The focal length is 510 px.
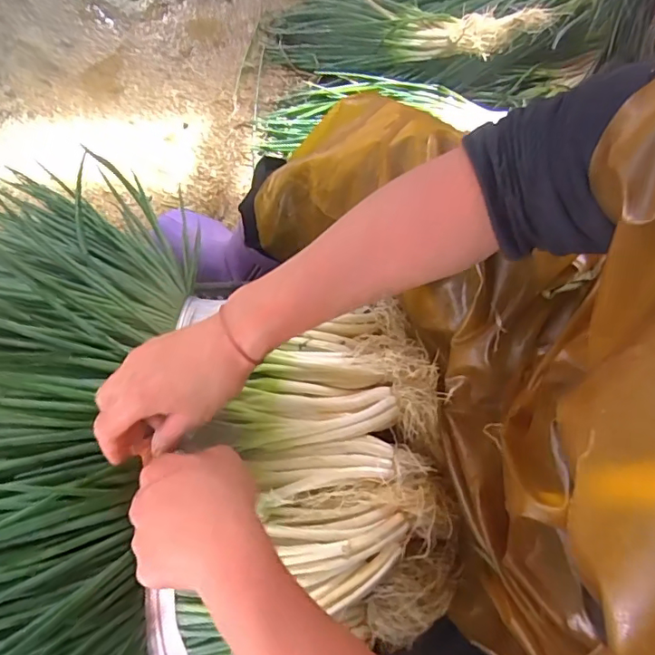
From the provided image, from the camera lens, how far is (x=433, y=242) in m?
0.328

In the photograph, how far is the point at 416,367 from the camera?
47.9 centimetres

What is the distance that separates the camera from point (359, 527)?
43.4 cm

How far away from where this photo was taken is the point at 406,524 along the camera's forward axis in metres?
0.441

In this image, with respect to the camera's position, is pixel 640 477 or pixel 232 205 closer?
pixel 640 477

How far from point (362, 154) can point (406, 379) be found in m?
0.210

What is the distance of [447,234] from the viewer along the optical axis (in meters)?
0.326

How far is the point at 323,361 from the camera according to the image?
1.569 ft

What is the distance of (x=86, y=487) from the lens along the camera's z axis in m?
0.403

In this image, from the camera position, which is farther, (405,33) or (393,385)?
(405,33)

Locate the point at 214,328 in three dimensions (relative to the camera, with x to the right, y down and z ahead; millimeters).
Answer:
(-78, -2, 365)

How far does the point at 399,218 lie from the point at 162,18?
37.92 inches

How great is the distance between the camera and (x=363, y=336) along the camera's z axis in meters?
0.509

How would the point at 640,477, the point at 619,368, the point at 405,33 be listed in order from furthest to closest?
the point at 405,33 > the point at 619,368 > the point at 640,477

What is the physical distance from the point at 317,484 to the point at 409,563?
102 mm

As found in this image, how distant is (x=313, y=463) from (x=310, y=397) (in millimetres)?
54

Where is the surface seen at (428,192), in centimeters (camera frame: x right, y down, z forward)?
(6.7, -9.0, 32.6)

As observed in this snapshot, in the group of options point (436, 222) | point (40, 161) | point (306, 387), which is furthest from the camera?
point (40, 161)

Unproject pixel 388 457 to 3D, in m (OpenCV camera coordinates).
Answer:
(0.053, 0.107, 0.454)

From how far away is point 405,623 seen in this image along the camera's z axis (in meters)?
0.447

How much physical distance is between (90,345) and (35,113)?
0.765 metres

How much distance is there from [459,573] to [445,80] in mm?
733
